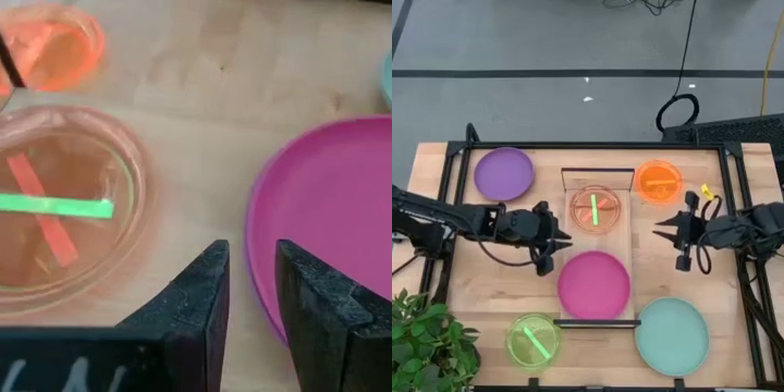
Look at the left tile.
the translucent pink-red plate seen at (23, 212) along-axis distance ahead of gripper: 11.6 centimeters.
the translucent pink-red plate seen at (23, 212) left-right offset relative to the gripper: Left: 14.0 centimeters.
